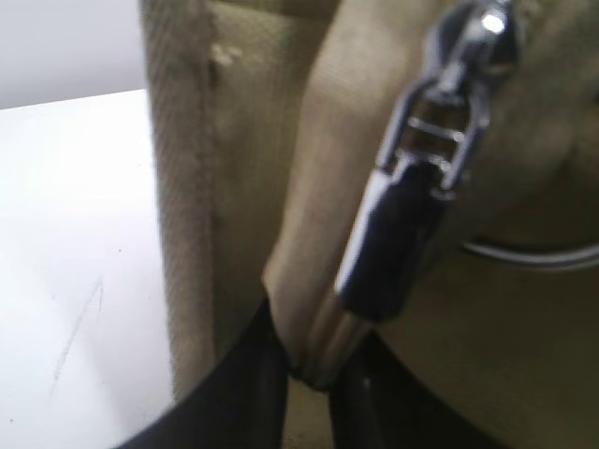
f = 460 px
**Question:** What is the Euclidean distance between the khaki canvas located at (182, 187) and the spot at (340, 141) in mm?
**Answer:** 30 mm.

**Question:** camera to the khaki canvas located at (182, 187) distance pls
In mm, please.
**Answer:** 80 mm.

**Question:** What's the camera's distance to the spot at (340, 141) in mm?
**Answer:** 67 mm.

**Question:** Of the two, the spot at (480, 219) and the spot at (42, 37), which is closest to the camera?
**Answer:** The spot at (480, 219).

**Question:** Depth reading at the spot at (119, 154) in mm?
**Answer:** 309 mm.

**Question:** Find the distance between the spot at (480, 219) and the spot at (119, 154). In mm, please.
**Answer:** 282 mm.

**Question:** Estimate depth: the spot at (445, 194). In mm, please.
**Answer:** 62 mm.

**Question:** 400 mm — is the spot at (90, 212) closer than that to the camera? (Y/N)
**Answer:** Y.

